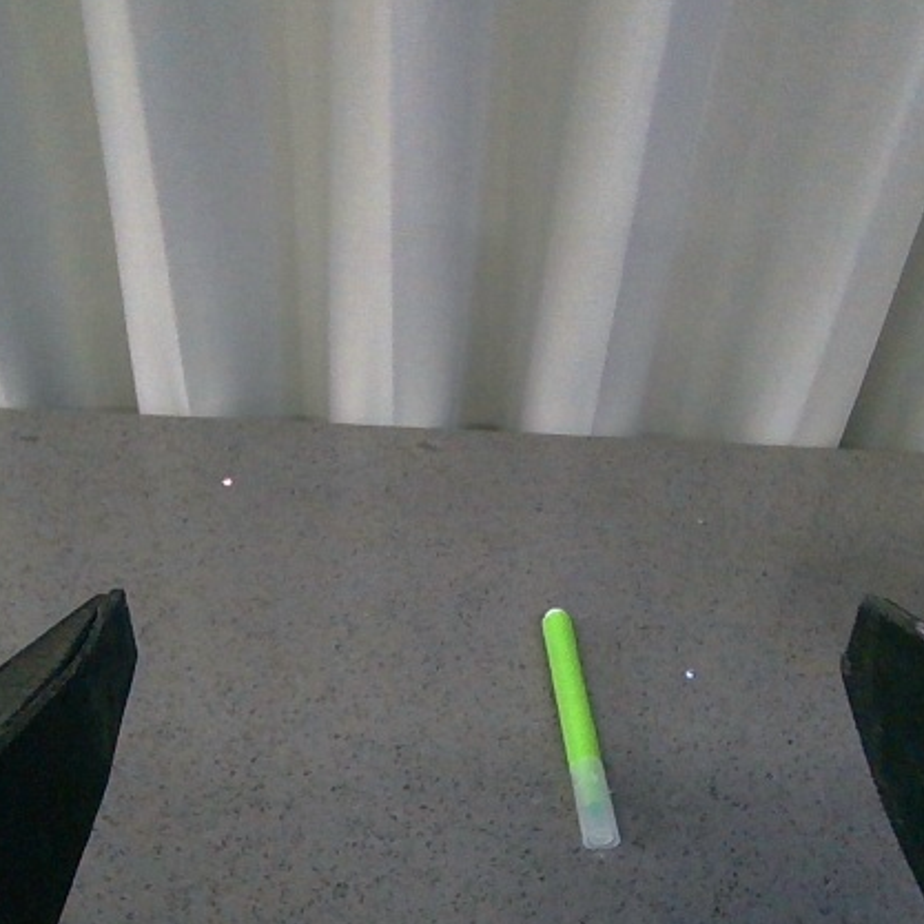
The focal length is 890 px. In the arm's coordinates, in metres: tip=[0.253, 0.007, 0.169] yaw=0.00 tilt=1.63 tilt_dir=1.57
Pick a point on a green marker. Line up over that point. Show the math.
Green marker: pixel (575, 719)
Going straight down, the gripper lands: below the image
Error right in the image: about 0.080 m
Error up in the image: about 0.229 m
Image right, in the arm's axes = (cos(yaw), sin(yaw)) = (cos(0.00), sin(0.00)) = (1.000, 0.000)
Image up, in the arm's axes = (-sin(yaw), cos(yaw)) = (0.000, 1.000)
Move = error right * image right + error up * image up = 0.080 * (1.000, 0.000) + 0.229 * (0.000, 1.000) = (0.080, 0.229) m
New position = tip + move = (0.253, 0.007) + (0.080, 0.229) = (0.333, 0.236) m
Distance to move = sqrt(0.080^2 + 0.229^2) = 0.243 m
Lined up already (within 0.02 m)? 0.243 >= 0.02, so no
